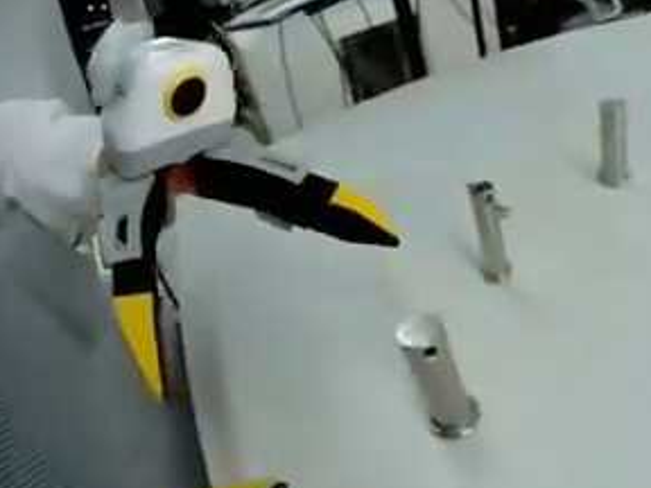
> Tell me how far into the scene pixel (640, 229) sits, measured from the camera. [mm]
That's 257 mm.
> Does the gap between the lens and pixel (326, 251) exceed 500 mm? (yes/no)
no
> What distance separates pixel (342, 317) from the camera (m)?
It's about 0.302 m away.
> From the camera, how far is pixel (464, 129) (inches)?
It's roughly 18.2 in from the lens.
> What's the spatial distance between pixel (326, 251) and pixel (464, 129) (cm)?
About 20.4 cm apart.
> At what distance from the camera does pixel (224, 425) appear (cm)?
Approximately 26.9 cm.
